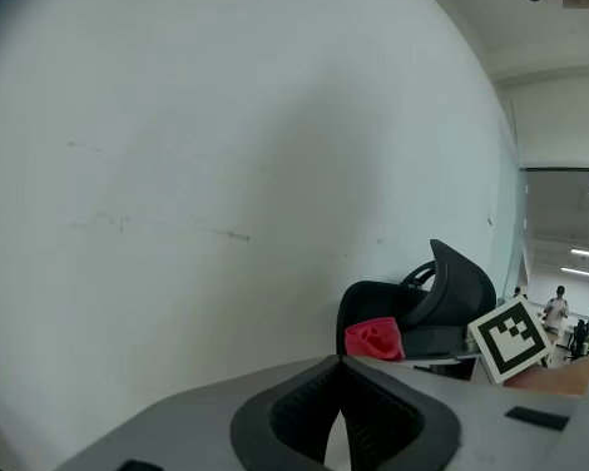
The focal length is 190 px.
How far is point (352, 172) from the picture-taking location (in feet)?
1.11

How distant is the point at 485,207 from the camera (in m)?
0.61

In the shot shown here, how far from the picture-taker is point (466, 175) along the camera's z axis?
0.52m

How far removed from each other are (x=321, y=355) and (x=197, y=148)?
0.39 m

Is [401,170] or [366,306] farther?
[401,170]

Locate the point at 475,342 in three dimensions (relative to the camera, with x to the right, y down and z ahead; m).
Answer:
(0.164, 0.096, 0.105)

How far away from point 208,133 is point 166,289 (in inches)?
8.54

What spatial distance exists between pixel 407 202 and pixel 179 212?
1.456 ft

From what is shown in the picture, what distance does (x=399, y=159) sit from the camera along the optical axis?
0.38m

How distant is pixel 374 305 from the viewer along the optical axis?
0.28m

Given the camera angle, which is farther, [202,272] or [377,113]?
[377,113]

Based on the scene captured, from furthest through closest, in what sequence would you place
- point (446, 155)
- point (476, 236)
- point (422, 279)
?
point (476, 236), point (446, 155), point (422, 279)

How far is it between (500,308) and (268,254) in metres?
0.29

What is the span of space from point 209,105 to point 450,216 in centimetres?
66.2

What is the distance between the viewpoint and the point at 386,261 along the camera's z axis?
0.37 meters

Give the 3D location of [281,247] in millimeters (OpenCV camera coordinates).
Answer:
(-20, 18, 291)

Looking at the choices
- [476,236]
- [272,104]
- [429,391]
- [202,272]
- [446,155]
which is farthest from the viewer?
[476,236]

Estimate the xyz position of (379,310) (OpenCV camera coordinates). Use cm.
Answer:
(14.3, 12.9, 28.6)

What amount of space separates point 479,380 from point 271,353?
0.29 meters

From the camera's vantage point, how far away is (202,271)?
252mm

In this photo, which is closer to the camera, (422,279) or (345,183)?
(345,183)

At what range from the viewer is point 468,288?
308 millimetres

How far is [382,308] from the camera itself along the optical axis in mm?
290
